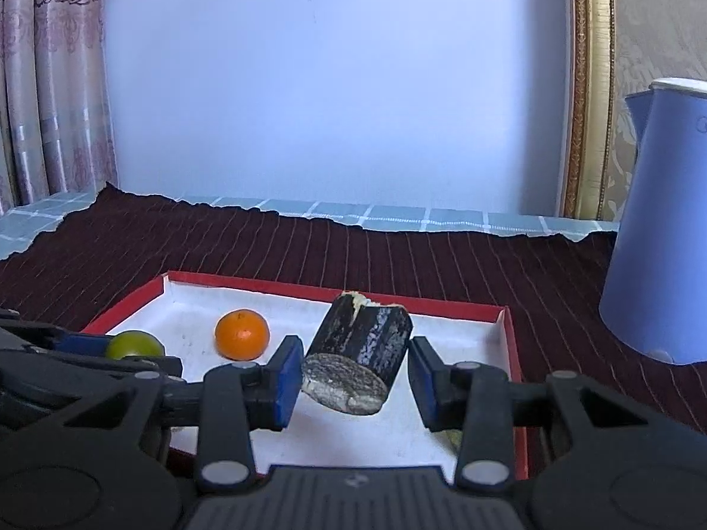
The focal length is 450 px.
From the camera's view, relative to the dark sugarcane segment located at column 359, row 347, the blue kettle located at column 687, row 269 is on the right.
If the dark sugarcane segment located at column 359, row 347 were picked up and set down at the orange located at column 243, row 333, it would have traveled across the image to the left.
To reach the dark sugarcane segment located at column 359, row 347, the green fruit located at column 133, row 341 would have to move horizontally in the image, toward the right.
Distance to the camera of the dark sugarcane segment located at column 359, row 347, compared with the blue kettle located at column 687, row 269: closer.
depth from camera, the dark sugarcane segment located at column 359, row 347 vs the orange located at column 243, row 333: closer
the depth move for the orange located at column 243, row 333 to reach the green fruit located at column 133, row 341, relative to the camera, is closer
